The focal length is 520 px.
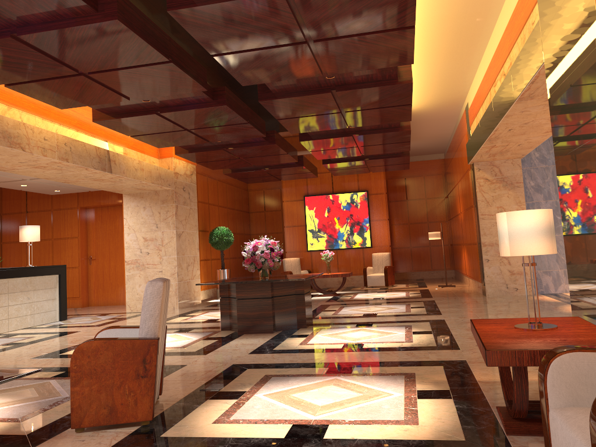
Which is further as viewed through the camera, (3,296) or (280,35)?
(3,296)

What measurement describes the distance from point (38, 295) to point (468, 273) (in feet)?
31.8

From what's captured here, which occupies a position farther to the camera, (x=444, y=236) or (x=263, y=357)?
(x=444, y=236)

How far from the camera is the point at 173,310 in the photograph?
37.5 feet

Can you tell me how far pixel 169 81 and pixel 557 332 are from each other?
5.05 meters

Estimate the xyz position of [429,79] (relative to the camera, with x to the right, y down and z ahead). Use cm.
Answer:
(246, -231, 965)

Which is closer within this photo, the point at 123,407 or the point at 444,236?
the point at 123,407

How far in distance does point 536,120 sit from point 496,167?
339cm

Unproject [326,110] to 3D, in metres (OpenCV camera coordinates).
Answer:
(0.45, -1.44, 8.07)

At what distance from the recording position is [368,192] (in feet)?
51.3

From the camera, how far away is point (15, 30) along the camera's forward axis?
487 cm

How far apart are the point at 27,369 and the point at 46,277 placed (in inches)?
314

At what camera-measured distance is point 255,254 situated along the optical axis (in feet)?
25.4

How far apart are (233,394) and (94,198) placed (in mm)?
10989

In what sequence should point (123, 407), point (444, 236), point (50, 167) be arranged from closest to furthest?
1. point (123, 407)
2. point (50, 167)
3. point (444, 236)

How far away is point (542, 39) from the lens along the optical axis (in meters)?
4.83

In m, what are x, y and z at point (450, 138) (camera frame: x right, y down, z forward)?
(4.41, -1.87, 14.90)

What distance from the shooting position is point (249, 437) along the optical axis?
3.12 meters

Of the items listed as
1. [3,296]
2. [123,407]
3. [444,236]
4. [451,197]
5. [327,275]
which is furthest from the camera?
[444,236]

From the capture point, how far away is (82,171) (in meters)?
9.04

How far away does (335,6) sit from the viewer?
4651mm

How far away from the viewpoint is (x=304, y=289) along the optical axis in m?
7.60

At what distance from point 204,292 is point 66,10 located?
1036 centimetres
